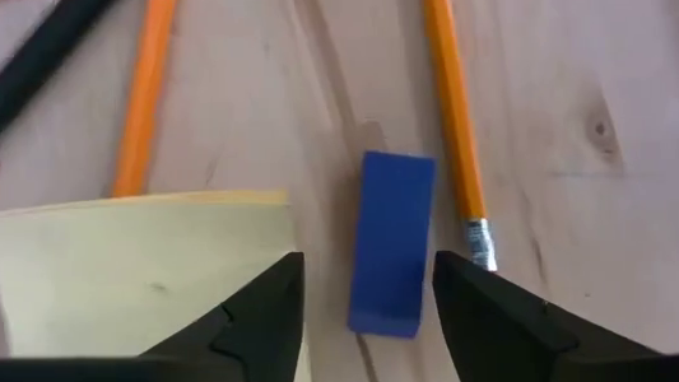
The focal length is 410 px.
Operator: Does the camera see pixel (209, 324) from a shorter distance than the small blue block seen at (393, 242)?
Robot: Yes.
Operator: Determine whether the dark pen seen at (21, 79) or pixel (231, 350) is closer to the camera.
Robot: Pixel (231, 350).
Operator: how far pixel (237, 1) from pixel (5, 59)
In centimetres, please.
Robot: 7.2 centimetres.
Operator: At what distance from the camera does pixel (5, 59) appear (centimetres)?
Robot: 12.5 centimetres.
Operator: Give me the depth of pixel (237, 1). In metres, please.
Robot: 0.128 metres.
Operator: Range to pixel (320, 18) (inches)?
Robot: 5.0 inches.
